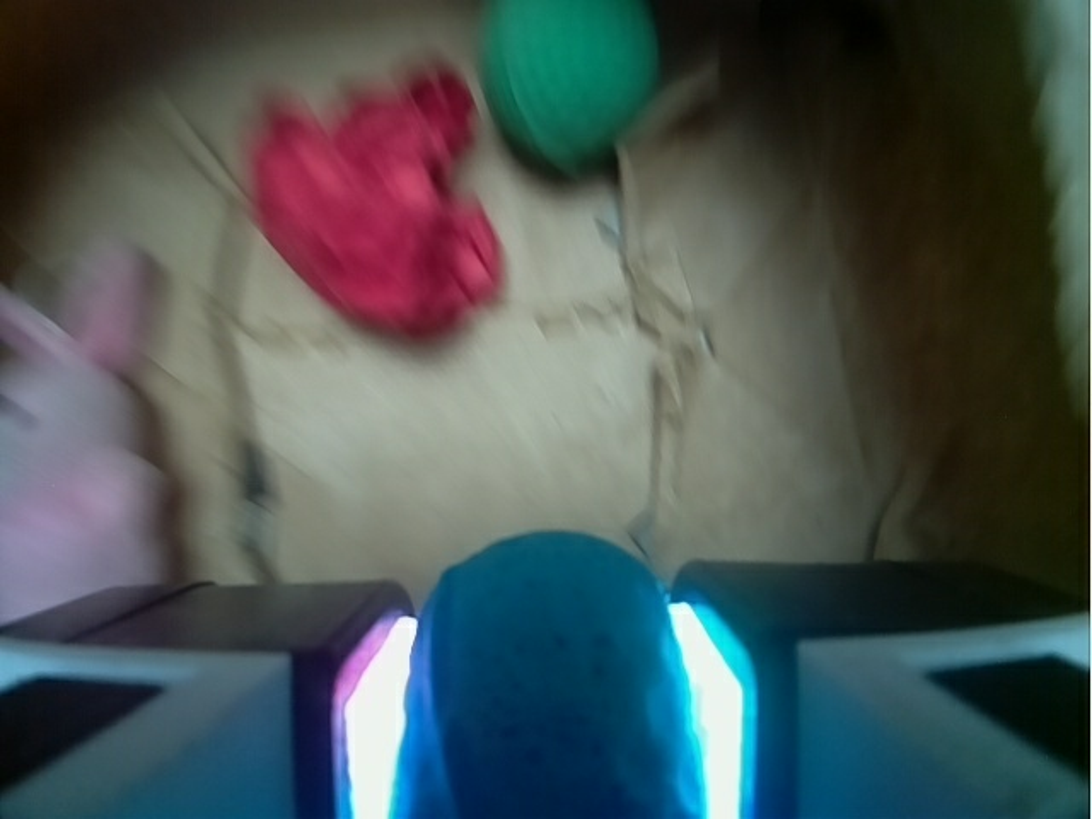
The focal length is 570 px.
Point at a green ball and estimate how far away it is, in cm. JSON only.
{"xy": [570, 77], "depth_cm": 11.7}
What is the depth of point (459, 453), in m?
0.15
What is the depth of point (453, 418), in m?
0.15
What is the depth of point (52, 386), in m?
0.12
